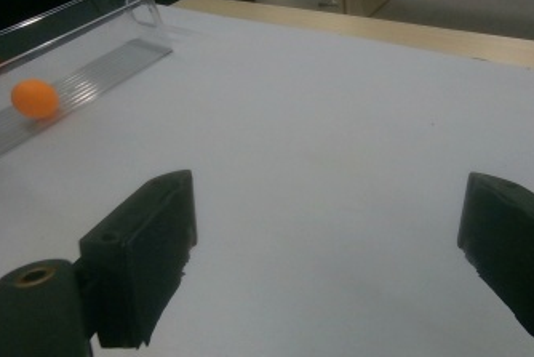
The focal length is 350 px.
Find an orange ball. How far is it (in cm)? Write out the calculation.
Position in the image: (35, 101)
Opposite edges: (35, 79), (35, 117)
Apparent size = 117 - 79 = 38 px
Real size ~ 3.9 cm
Distance from the camera = focal length * real size / apparent size = 350 * 3.9 / 38 = 35.9 cm
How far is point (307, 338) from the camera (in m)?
0.18
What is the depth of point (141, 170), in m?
0.30
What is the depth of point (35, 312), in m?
0.05
